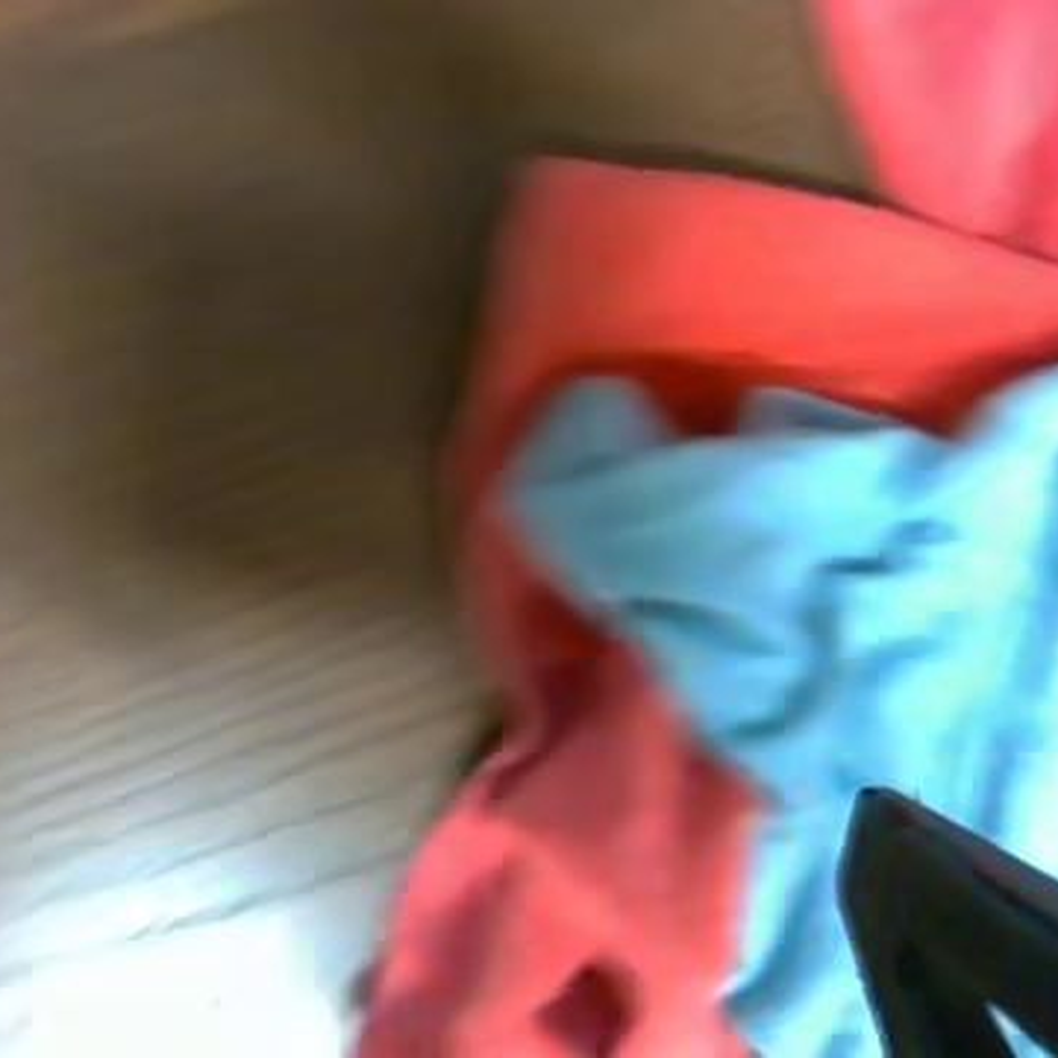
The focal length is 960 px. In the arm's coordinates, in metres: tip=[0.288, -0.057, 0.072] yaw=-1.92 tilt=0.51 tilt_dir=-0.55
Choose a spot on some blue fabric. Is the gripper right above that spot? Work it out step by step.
Blue fabric: pixel (1006, 618)
Where the gripper would land: (351, 746)
Gap right in the picture ≈ 0.127 m
Gap up in the picture ≈ 0.024 m
Picture right, in the arm's axes = (cos(yaw), sin(yaw)) = (cos(-1.92), sin(-1.92)) = (-0.342, -0.940)
Picture up, in the arm's axes = (-sin(yaw), cos(yaw)) = (0.940, -0.342)
Move = gap right × picture right + gap up × picture up = 0.127 × (-0.342, -0.940) + 0.024 × (0.940, -0.342) = (-0.021, -0.128) m
Target = tip + move = (0.288, -0.057) + (-0.021, -0.128) = (0.267, -0.185) m
Length of the move = √((-0.021)² + (-0.128)²) = 0.130 m
Lined up (within 0.02 m)? 0.130 ≥ 0.02, so no
